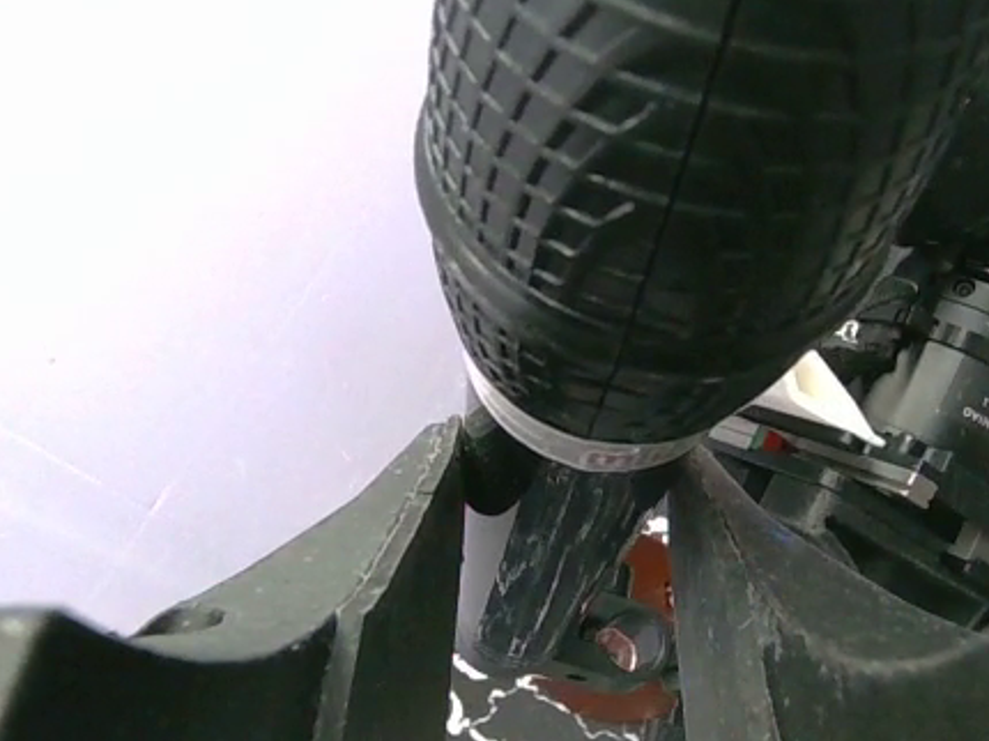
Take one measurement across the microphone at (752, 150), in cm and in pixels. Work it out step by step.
True span ≈ 4.6 cm
Edge pixels: (417, 150), (939, 150)
Apparent span = 939 − 417 = 522 px
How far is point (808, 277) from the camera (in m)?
0.08
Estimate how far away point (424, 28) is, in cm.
64.9
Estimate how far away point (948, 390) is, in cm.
25.1
